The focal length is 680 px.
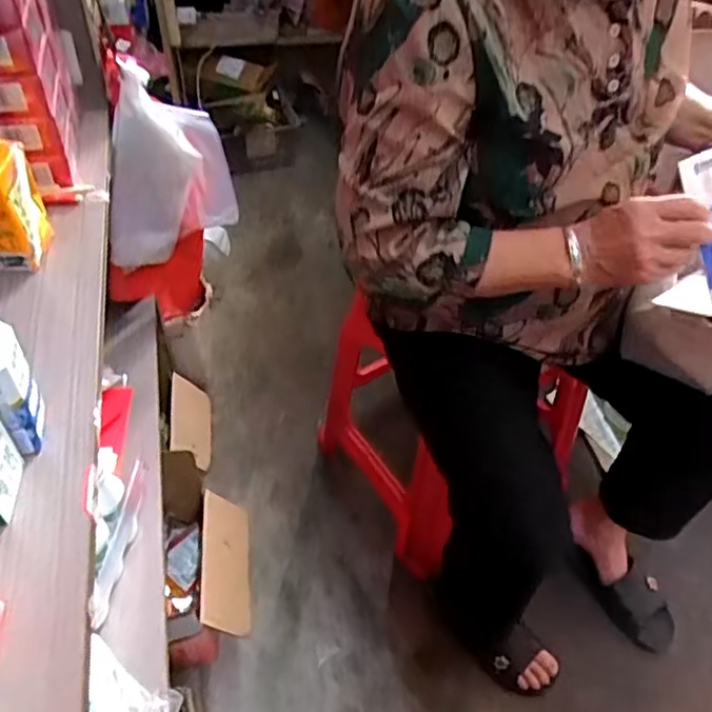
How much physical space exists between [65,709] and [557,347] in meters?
0.644

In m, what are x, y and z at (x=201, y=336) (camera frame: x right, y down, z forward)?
(-0.307, -0.039, 1.355)

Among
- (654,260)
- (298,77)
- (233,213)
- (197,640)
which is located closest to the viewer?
(654,260)

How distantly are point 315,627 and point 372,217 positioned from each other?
0.761m

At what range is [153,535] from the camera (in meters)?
0.853

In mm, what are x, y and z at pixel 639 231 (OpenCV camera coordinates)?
(256, -113, 611)

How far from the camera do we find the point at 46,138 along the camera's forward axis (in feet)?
2.360

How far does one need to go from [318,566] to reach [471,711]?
35.2 centimetres

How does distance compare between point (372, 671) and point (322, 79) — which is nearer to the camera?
point (372, 671)

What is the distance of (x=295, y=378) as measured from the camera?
1519mm

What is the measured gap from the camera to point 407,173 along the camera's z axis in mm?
651

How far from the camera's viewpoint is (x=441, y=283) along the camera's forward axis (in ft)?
2.212

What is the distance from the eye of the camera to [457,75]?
61.5 cm

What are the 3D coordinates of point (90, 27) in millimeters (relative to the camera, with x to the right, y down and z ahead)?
(-315, -389, 811)

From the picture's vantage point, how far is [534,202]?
2.360ft

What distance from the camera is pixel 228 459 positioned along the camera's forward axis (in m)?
1.313

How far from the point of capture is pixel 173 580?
40.45 inches

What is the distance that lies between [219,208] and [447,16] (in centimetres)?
52.2

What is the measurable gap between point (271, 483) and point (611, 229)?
89.7 cm

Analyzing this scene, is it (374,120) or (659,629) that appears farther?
(659,629)

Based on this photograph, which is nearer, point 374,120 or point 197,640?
point 374,120

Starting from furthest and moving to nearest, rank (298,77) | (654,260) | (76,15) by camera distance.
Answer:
(298,77), (76,15), (654,260)

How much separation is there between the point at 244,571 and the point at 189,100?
5.073ft
